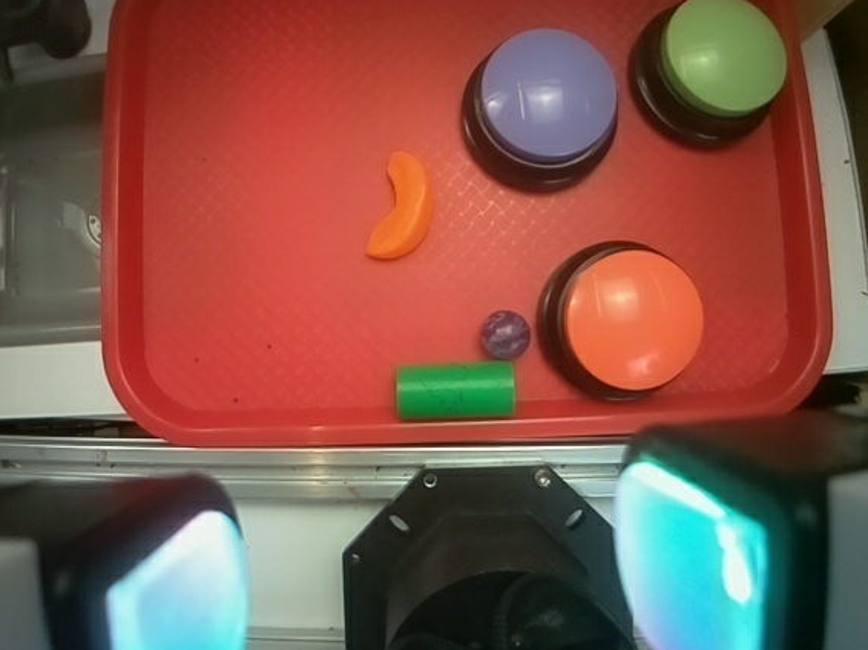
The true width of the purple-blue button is 71 millimeters.
